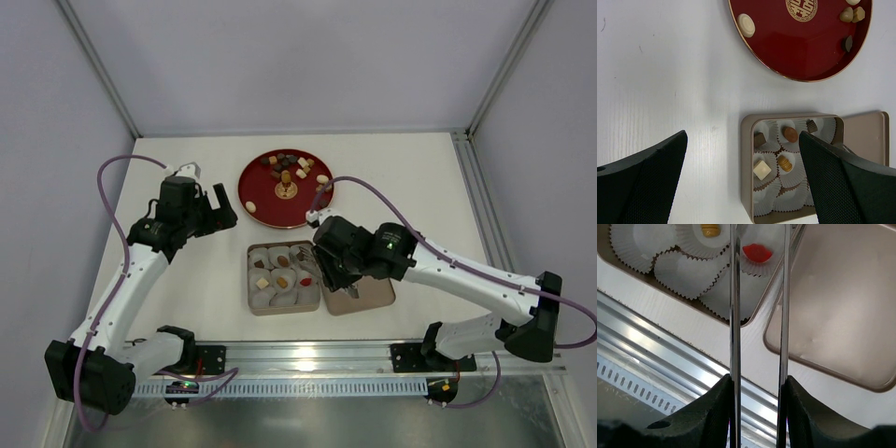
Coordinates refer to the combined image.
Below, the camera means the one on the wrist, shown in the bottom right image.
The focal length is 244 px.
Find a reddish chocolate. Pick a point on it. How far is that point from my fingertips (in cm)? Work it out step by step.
Where the fingertips would meet: at (758, 379), depth ~ 14.9 cm
Reddish chocolate: at (757, 252), depth ~ 27.4 cm
Forward = object depth - fingertip depth = 27.4 - 14.9 = 12.5 cm
Right of the fingertips ~ -0.4 cm
Down from the fingertips ~ -12.8 cm
Distance = sqrt(forward**2 + right**2 + down**2) = sqrt(12.5**2 + (-0.4)**2 + (-12.8)**2) = 17.9 cm
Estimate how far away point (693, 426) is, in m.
0.07
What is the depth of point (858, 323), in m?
0.30
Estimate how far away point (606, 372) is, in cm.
36.9
